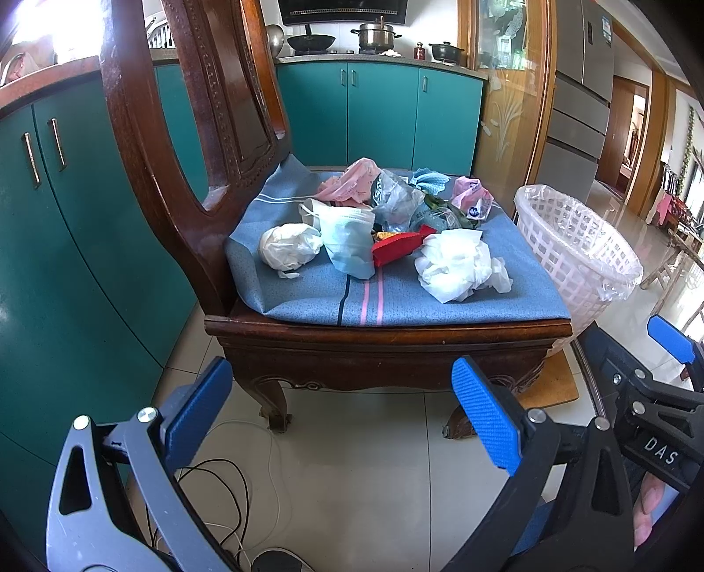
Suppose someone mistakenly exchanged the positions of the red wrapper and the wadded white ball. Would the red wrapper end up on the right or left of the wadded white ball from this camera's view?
left

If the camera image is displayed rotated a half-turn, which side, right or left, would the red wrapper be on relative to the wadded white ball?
left

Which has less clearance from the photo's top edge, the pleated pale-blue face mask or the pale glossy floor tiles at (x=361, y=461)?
the pleated pale-blue face mask

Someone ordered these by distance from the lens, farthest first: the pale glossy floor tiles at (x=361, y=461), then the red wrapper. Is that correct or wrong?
correct

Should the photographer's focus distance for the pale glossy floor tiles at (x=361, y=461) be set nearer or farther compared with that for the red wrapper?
farther

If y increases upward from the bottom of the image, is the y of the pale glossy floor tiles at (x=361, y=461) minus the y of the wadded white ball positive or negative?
negative

